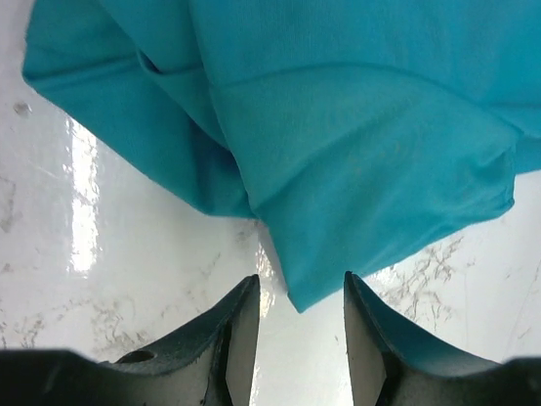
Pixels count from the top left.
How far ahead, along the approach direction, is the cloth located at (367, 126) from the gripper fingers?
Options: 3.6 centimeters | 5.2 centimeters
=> 5.2 centimeters
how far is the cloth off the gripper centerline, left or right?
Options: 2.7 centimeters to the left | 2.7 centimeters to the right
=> 2.7 centimeters to the right
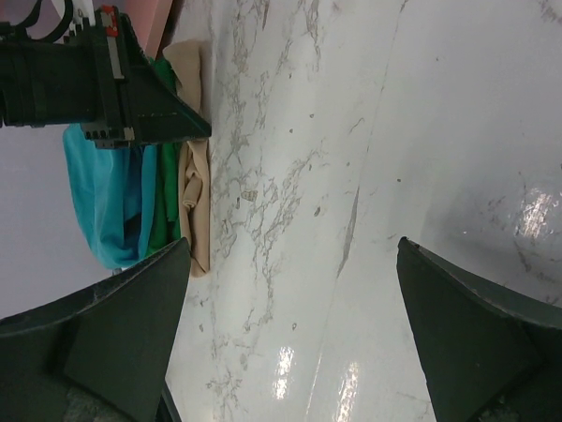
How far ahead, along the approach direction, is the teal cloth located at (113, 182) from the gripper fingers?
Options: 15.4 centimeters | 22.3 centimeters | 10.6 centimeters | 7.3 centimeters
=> 15.4 centimeters
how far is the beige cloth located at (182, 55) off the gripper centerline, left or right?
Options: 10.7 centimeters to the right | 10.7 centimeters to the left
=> 10.7 centimeters to the left
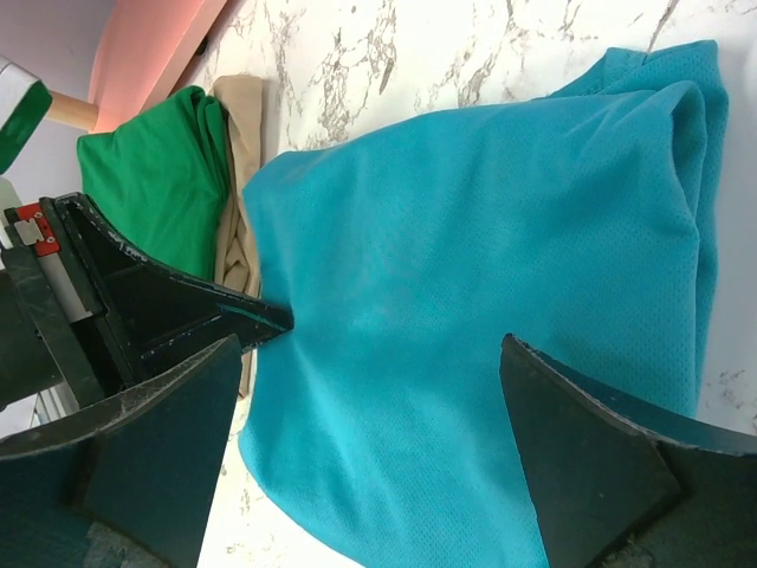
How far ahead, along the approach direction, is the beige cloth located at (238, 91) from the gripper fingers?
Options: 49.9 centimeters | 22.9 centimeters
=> 22.9 centimeters
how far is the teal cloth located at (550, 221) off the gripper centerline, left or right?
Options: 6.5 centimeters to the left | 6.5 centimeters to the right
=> 6.5 centimeters to the right
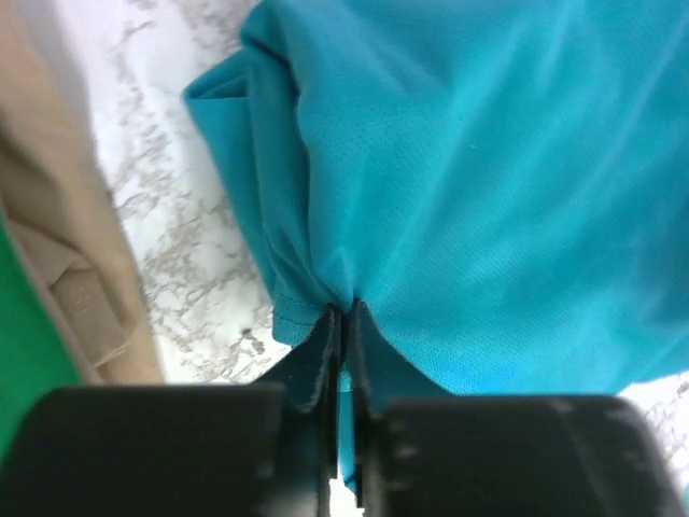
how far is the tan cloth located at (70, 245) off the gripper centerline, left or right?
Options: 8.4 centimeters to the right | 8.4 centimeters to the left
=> 8.4 centimeters to the left
